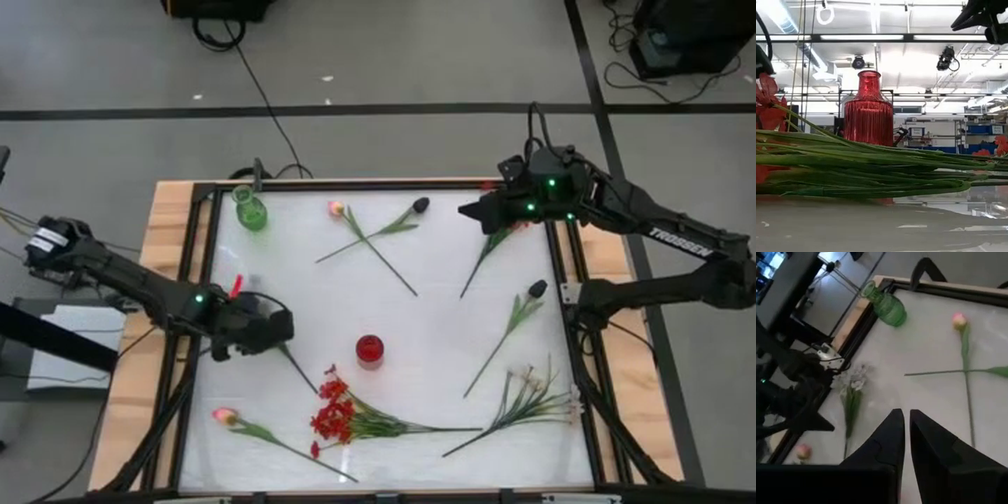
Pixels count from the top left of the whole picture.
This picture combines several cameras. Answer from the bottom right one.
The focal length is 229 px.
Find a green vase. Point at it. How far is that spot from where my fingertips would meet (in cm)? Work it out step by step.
Where the fingertips would meet: pixel (908, 418), depth ~ 10.9 cm
Green vase: pixel (886, 306), depth ~ 58.7 cm
Ahead = object depth - fingertip depth = 58.7 - 10.9 = 47.8 cm
Right of the fingertips ~ -1.0 cm
Down from the fingertips ~ -20.7 cm
Straight-line distance = sqrt(ahead**2 + right**2 + down**2) = sqrt(47.8**2 + (-1.0)**2 + (-20.7)**2) = 52.1 cm
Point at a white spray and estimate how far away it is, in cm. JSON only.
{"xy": [852, 388], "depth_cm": 66.1}
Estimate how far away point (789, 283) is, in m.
1.09
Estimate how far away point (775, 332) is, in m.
1.05
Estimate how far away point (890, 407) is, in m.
0.54
